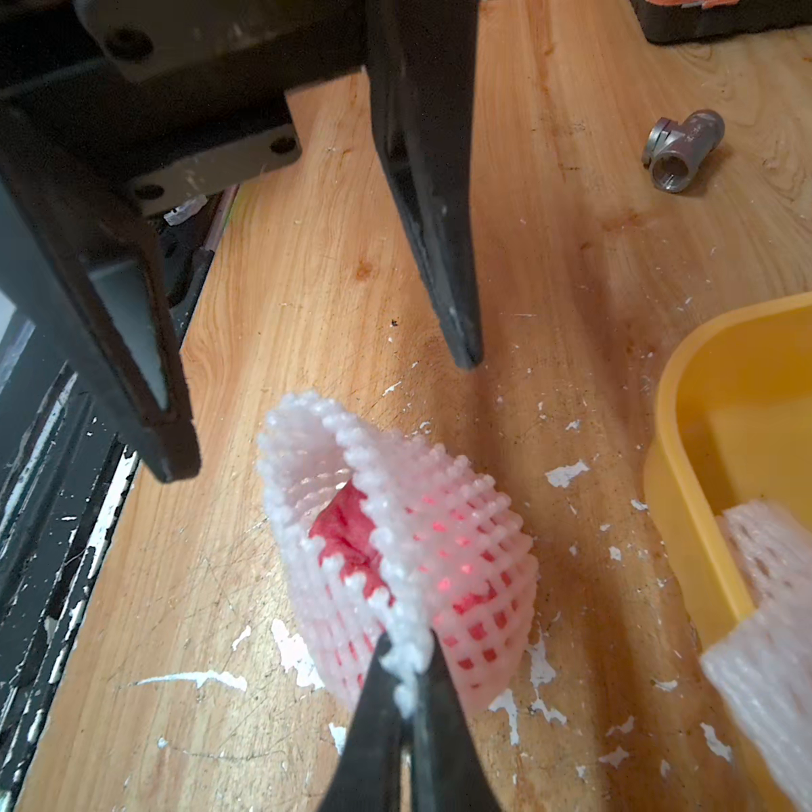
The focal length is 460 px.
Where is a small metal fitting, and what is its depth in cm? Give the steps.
Location: (681, 145)
Endpoints: (654, 126), (701, 161)
Apparent size = sqrt((701 - 654)**2 + (161 - 126)**2) = 59 px
Physical size ~ 3.5 cm
Depth = focal length * physical size / apparent size = 460 * 3.5 / 59 = 27.3 cm
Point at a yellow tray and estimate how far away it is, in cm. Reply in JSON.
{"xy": [808, 393], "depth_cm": 20.7}
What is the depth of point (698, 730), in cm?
17.2
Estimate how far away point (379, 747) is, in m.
0.066
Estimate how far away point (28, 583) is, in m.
0.232
